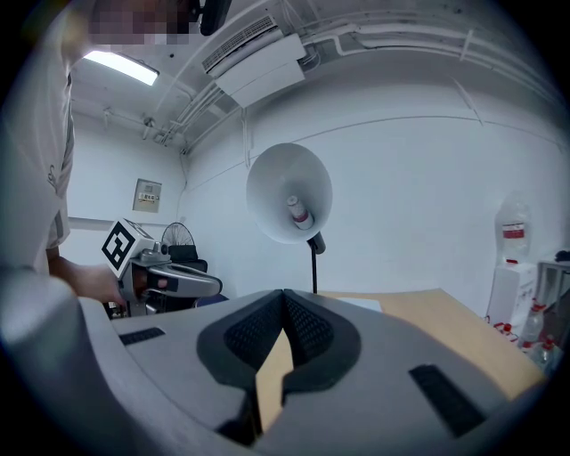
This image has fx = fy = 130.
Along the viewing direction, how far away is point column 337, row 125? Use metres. Roughly 1.037 m from the viewpoint.
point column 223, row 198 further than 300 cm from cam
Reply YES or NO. NO.
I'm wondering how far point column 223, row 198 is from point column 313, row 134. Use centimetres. Roughly 133.9 cm in a straight line.
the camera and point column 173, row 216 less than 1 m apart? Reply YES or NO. NO.
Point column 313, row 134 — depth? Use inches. 45.5 in or so.
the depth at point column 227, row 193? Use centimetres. Maybe 167.6 cm.
